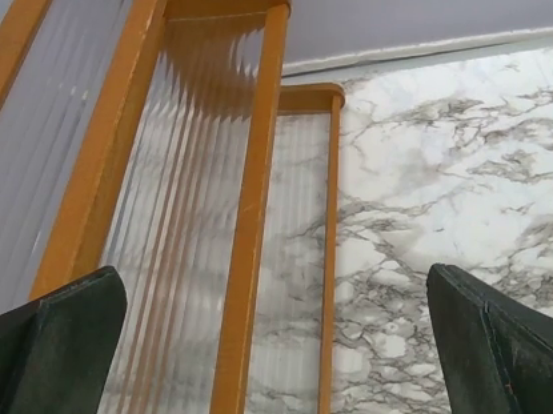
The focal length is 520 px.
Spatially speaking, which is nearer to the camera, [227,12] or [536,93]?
[227,12]

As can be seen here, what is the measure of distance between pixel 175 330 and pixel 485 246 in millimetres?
316

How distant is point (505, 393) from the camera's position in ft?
0.309

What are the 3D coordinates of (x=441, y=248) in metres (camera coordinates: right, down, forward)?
(0.164, 0.041, 0.509)

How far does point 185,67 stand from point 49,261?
389 millimetres

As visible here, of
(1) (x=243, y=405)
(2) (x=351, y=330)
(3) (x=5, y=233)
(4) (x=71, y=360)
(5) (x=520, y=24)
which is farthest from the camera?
(5) (x=520, y=24)

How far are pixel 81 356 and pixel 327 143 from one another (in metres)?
0.507

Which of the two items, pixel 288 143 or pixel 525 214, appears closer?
pixel 525 214

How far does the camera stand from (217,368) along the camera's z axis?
32.8 cm

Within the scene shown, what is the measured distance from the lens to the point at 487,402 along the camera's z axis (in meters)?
0.103

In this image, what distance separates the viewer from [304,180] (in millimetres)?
584

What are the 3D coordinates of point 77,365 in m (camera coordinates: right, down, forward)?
(-0.045, 0.036, 0.119)

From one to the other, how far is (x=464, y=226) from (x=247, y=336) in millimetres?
283

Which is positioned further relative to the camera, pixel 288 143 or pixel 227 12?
pixel 288 143

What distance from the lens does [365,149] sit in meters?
0.592

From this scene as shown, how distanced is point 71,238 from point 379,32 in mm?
528

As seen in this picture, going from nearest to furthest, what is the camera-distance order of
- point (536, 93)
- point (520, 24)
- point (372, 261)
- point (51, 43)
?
point (51, 43) < point (372, 261) < point (536, 93) < point (520, 24)

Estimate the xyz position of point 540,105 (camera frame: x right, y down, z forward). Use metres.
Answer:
(0.298, -0.114, 0.575)

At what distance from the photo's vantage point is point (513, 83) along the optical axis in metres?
0.600

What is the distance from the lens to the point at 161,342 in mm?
513

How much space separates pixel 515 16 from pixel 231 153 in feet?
1.278

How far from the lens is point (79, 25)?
36.8 centimetres

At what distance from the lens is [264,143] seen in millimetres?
415
